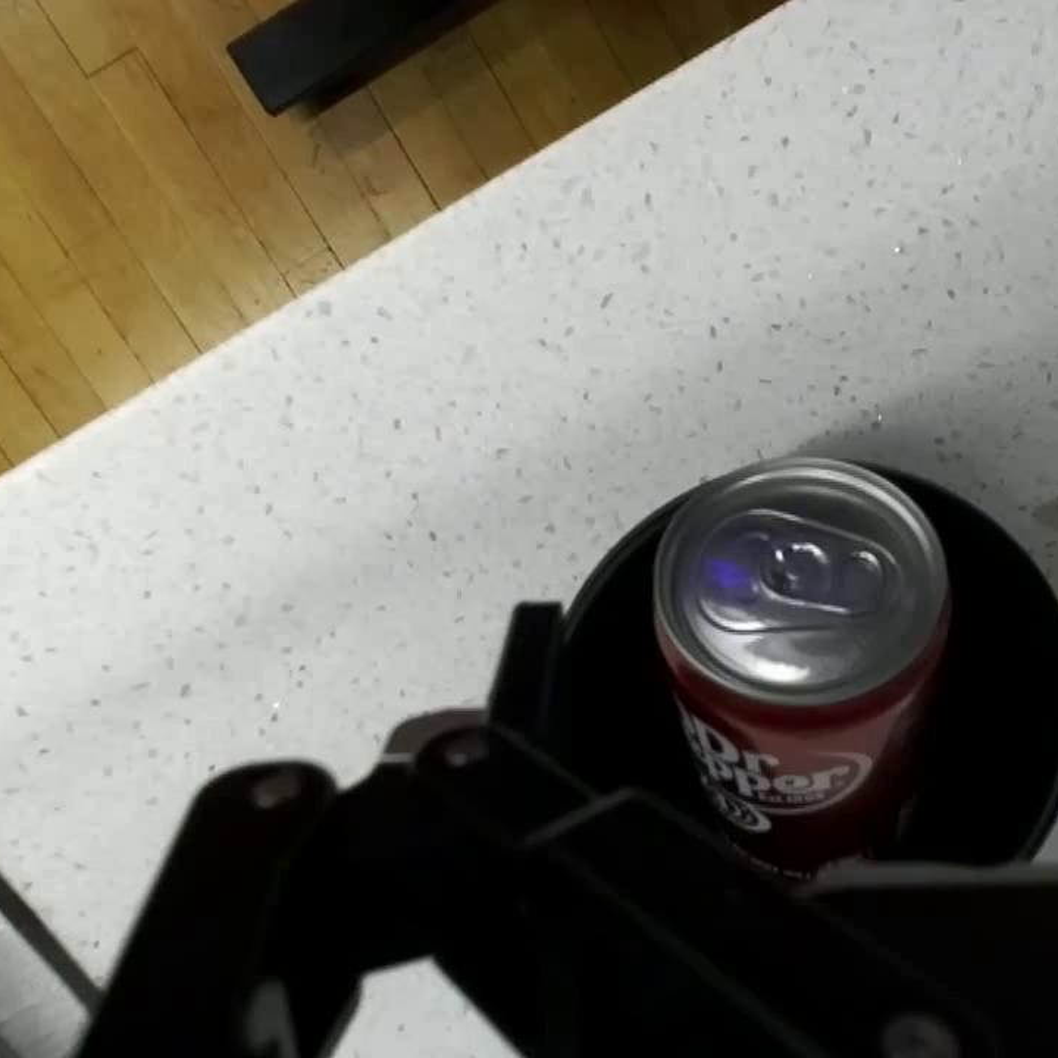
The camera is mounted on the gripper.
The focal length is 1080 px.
Query: Can you estimate how wide the can at (807, 733) actually is (centimeters)?
Result: 5.6
Query: Need the closer of the can at (807, 733) and the round bowl at (1016, 692) to the camera.
Result: can
